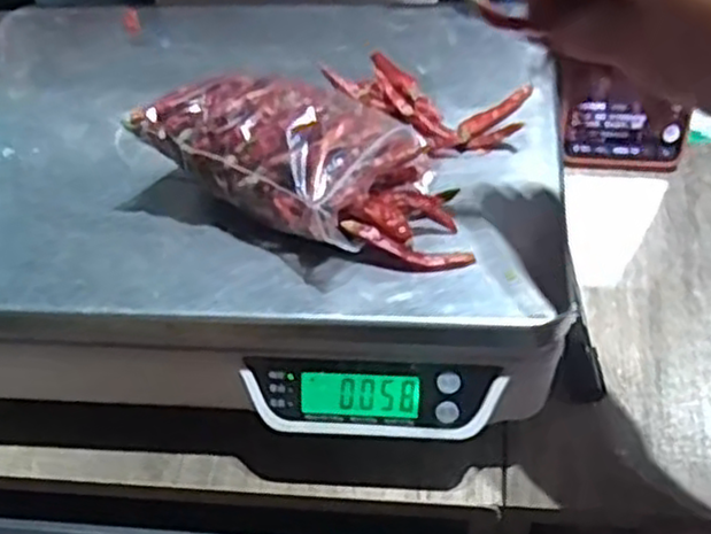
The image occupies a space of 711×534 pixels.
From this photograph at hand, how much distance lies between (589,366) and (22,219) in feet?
0.982

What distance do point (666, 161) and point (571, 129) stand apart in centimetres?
6.7

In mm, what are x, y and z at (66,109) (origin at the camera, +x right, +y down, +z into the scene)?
(-158, -81, 475)

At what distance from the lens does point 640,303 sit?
1.557 ft

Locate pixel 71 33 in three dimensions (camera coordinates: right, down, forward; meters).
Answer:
(-0.171, -0.134, 0.531)

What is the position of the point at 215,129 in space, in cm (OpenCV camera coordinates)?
(-6.2, -5.7, 38.2)

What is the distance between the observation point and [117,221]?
410 millimetres

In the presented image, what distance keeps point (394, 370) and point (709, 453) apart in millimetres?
169

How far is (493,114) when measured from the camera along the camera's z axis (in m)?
0.439

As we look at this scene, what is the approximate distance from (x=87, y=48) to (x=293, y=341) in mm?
251

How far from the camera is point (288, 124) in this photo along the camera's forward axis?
0.373m

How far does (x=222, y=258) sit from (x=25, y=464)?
15.7 centimetres

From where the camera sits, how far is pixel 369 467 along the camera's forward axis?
40.7cm

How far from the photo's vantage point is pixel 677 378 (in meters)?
0.434

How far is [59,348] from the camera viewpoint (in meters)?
0.387

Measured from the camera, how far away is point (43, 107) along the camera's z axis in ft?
1.571

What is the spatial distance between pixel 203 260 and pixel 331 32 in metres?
0.192

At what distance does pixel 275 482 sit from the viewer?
15.79 inches
